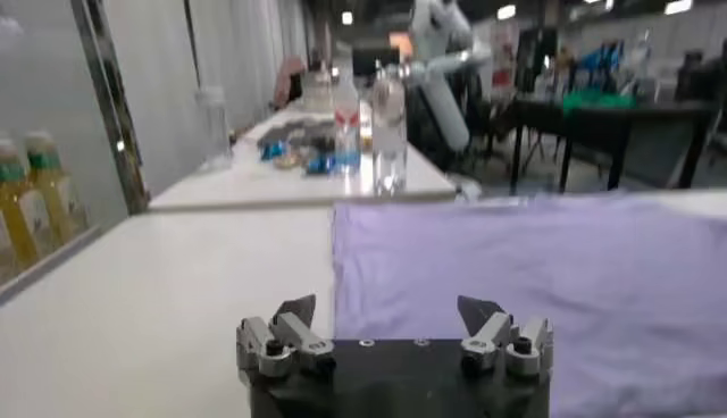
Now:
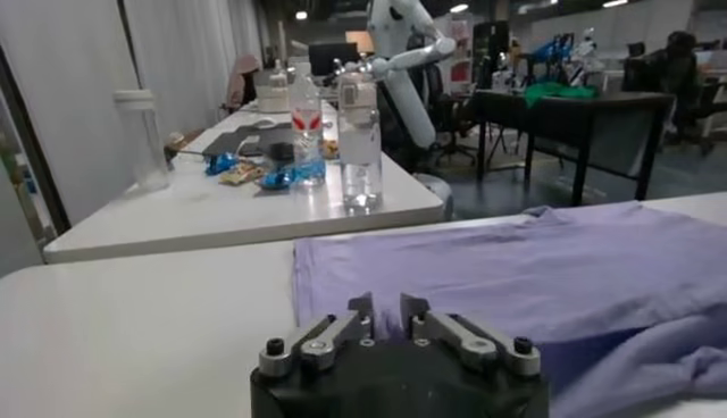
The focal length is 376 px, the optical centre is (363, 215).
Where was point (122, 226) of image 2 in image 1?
[197, 194]
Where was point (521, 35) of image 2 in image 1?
[571, 42]
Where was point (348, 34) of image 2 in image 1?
[391, 36]
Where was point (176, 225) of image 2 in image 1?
[239, 195]
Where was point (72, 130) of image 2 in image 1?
[142, 121]
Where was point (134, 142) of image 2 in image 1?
[206, 130]
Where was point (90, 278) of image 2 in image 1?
[181, 226]
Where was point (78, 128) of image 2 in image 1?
[147, 120]
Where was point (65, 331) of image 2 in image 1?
[170, 255]
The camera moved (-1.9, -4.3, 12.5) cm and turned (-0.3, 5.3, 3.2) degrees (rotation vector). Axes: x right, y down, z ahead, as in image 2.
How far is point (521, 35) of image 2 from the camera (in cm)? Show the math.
Match in image 1: (571, 42)
Lens distortion: small
Without the rotation = (571, 42) rotated by (0.3, -5.3, -3.2) degrees = (519, 37)
Shift in x = 519 - 521 = -2 px, too small to triangulate
Depth ~ 697.8 cm
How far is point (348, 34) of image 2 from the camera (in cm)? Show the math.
Match in image 1: (391, 36)
Lens distortion: small
Without the rotation = (391, 36) rotated by (0.3, -5.3, -3.2) degrees = (346, 34)
Shift in x = 346 - 348 = -2 px, too small to triangulate
Depth ~ 617.7 cm
